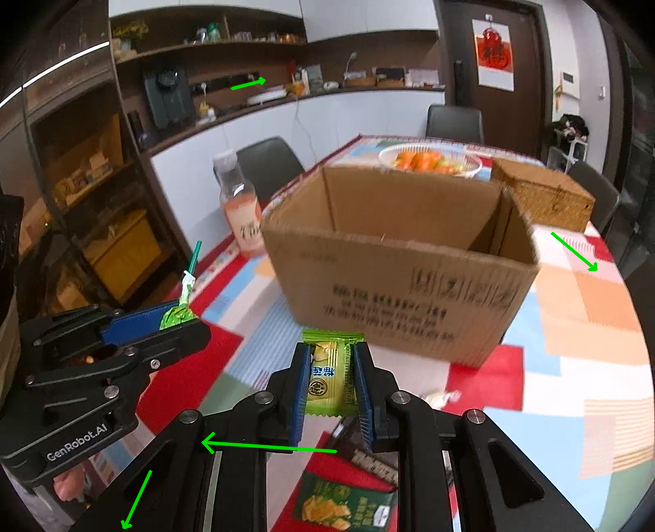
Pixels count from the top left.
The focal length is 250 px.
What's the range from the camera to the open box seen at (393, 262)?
178 mm
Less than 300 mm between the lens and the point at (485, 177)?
no
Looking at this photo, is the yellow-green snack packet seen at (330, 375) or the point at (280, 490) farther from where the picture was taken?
the point at (280, 490)
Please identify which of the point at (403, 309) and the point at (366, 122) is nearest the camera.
the point at (403, 309)
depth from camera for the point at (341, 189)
314 mm
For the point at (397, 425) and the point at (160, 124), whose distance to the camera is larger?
the point at (160, 124)
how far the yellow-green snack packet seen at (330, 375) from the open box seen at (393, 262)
99 mm
